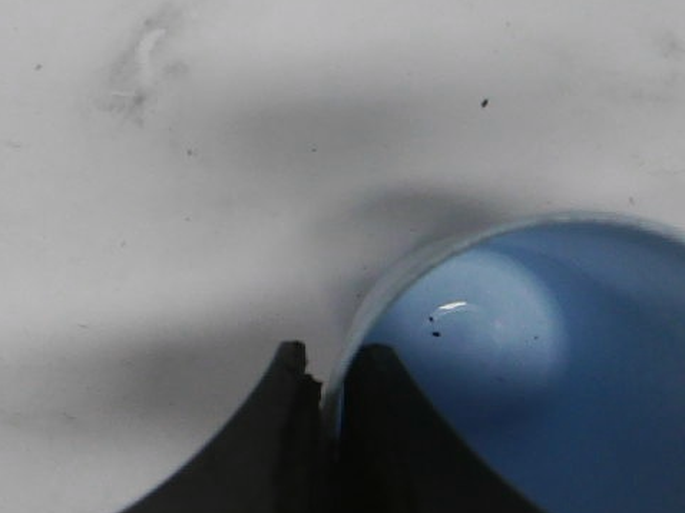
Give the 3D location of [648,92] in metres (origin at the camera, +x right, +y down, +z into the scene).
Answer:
(0.078, -0.042, 0.178)

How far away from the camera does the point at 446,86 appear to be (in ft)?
0.580

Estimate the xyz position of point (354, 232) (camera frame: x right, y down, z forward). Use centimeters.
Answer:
(0.3, -0.6, 17.9)

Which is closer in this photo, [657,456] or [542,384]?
[657,456]

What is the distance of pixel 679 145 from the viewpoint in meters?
0.180

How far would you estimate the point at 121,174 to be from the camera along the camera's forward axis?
0.176 m

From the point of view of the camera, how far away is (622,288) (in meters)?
0.164

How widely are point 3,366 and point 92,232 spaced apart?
0.040m

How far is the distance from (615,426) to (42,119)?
0.155m

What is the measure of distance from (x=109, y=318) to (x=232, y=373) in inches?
1.34

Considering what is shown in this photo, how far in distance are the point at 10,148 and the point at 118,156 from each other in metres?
0.026

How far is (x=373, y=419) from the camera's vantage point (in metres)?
0.097

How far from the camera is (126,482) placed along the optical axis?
0.183 meters

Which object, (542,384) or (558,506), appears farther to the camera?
(542,384)

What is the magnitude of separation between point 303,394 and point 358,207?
0.266ft

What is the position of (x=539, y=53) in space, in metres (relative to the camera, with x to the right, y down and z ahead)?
(0.050, -0.051, 0.177)

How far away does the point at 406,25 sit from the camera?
17.5 centimetres

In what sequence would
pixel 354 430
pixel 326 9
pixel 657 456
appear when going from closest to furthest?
pixel 354 430, pixel 657 456, pixel 326 9

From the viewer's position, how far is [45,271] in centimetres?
17.8

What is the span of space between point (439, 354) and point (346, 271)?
0.110 ft

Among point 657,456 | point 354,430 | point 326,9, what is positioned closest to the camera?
point 354,430

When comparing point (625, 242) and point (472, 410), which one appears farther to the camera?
point (472, 410)

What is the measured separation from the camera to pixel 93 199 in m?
0.177
